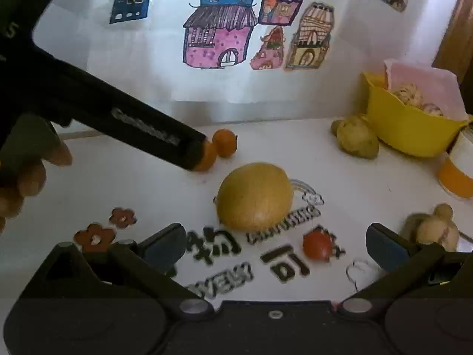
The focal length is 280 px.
### Is the horizontal gap from the yellow bowl near 416,132 to the right edge bigger than half the image width?
no

### If one sentence says the yellow bowl near 416,132 is not left of centre and another says the yellow bowl near 416,132 is not right of centre, which sentence is correct, the second or the first?
the first

